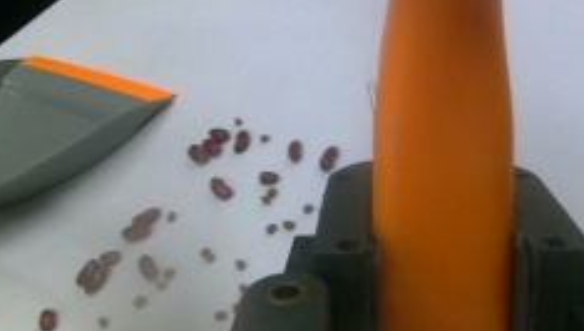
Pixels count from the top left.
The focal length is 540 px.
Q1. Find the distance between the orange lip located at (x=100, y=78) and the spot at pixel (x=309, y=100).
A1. 180 millimeters

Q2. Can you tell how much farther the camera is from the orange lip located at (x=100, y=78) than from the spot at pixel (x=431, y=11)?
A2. 353 millimeters

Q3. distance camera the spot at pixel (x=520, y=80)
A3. 284 millimeters

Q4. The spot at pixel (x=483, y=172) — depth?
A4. 77 millimeters

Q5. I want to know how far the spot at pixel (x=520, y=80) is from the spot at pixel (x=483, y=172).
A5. 234 millimeters

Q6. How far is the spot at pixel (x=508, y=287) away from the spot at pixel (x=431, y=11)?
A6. 44 millimeters

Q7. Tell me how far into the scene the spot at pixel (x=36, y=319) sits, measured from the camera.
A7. 297 millimeters

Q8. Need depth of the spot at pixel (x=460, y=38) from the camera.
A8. 76 millimeters

